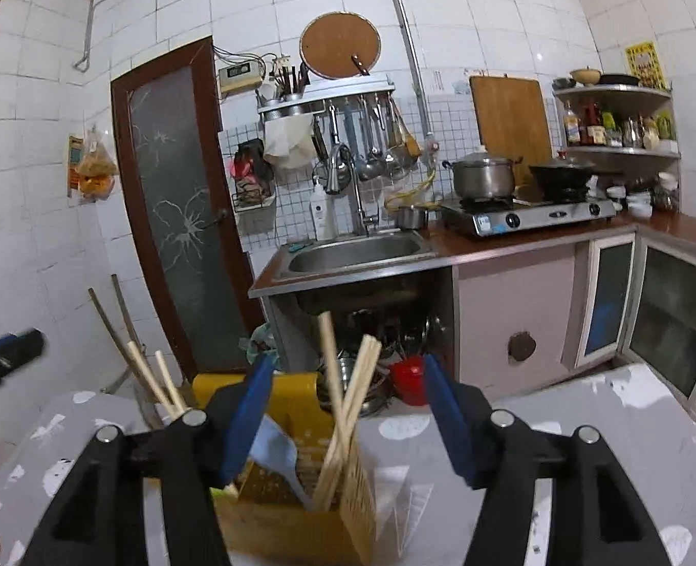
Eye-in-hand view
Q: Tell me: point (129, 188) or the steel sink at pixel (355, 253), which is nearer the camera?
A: The steel sink at pixel (355, 253).
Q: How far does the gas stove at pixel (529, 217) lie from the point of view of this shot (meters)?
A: Approximately 0.931 meters.
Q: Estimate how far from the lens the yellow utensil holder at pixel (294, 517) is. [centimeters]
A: Approximately 14.9 centimeters.
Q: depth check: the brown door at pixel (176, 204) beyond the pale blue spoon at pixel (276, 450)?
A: Yes.
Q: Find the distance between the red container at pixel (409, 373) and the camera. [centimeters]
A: Approximately 115.3 centimeters.
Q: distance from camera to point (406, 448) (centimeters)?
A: Approximately 30.6 centimeters.
